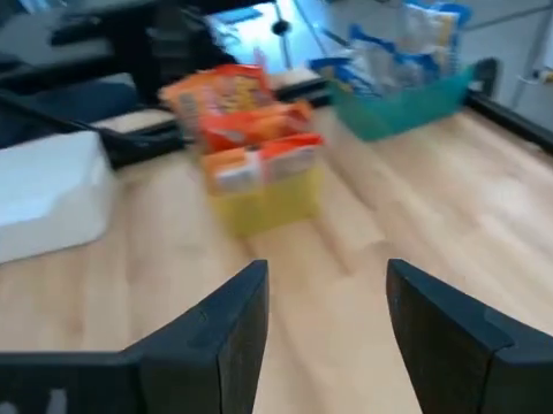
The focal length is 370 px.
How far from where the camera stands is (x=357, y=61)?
485 mm

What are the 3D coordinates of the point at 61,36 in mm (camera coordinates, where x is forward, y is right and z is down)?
(896, -499, -399)

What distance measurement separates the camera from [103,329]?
1.205 ft

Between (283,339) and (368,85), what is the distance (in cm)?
34.1

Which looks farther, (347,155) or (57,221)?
(347,155)

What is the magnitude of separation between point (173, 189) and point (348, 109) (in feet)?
0.890

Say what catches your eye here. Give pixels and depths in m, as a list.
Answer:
- teal bin [409, 98]: 0.501 m
- yellow bin [264, 196]: 0.393 m

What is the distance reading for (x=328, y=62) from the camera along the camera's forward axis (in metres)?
0.503

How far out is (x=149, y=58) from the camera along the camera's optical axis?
87.0cm

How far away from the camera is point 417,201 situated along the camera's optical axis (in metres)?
0.427

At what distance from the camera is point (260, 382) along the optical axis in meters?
0.303

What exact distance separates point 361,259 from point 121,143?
39.5cm

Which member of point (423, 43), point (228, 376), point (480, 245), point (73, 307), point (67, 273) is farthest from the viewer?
point (423, 43)

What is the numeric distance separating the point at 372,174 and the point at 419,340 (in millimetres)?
413

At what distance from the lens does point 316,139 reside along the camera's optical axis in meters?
0.359

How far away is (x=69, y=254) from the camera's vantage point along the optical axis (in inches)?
17.92

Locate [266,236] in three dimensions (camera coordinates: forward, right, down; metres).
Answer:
(0.424, -0.010, 0.033)

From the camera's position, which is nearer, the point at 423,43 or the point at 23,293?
the point at 23,293
